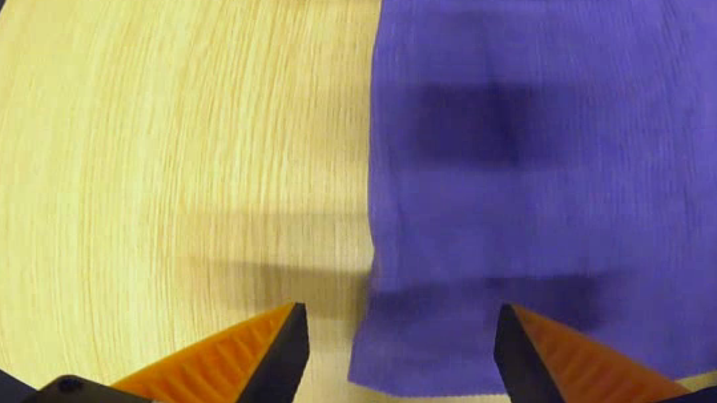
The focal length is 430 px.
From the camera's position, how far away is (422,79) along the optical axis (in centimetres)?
18.0

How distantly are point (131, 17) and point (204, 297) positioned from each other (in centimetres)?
19.7

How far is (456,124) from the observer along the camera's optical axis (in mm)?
176

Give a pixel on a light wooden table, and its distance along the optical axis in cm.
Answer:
[146, 59], 21.4 cm

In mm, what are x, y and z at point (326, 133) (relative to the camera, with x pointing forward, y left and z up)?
(193, 15, 35)

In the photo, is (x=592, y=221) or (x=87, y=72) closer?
(x=592, y=221)

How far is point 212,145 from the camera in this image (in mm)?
202

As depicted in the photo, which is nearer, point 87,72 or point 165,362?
point 165,362

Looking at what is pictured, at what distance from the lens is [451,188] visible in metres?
0.174

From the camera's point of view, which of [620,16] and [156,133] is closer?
[620,16]

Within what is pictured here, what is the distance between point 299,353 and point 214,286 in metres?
0.071

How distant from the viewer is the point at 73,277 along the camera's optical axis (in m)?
0.208

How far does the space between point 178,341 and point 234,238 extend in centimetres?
7.2

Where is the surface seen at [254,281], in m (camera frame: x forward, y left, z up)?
(0.192, 0.049, -0.043)

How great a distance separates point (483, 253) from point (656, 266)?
0.081 meters

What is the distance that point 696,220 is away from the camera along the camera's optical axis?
149mm

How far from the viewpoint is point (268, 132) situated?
0.648 ft

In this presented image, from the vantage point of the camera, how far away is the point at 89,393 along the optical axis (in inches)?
3.06
